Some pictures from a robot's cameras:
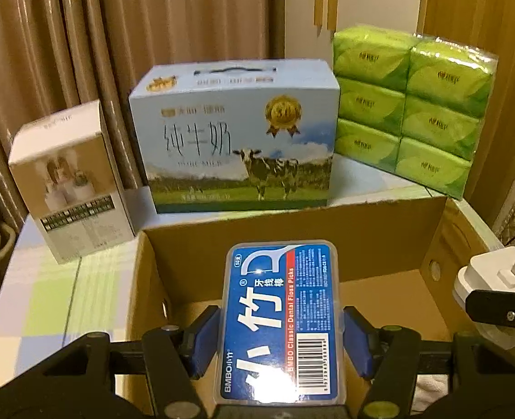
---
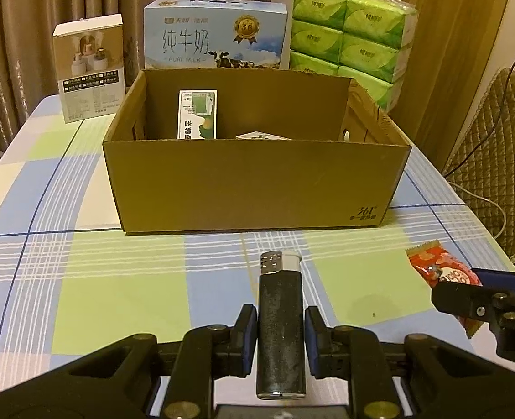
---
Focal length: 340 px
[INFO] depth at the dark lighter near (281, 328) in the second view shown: 0.137 m.
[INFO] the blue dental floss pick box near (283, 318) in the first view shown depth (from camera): 0.132 m.
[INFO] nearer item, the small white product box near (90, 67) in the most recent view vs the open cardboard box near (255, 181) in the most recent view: The open cardboard box.
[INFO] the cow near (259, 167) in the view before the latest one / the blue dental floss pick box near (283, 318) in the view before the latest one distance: 0.353 m.
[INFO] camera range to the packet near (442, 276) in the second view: 0.176 m.
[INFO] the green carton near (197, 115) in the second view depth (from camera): 0.466 m.
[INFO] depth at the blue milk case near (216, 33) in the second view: 0.571 m.
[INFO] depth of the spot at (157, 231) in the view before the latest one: 0.313 m.
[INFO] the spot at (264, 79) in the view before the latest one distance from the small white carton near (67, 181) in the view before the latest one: 0.280 m.
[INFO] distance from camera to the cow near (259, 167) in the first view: 0.469 m.
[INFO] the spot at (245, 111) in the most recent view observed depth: 0.523 m.
